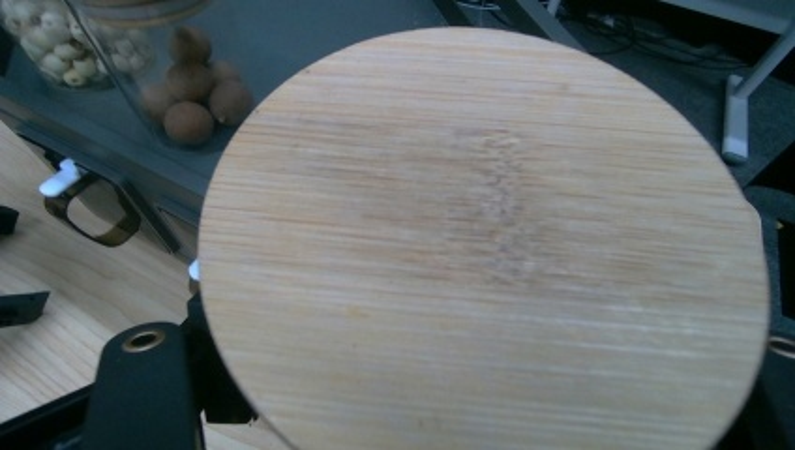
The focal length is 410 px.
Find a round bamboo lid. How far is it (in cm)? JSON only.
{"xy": [482, 244], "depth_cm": 6.5}
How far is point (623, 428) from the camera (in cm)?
5.5
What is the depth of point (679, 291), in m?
0.061
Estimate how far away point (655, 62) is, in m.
1.609
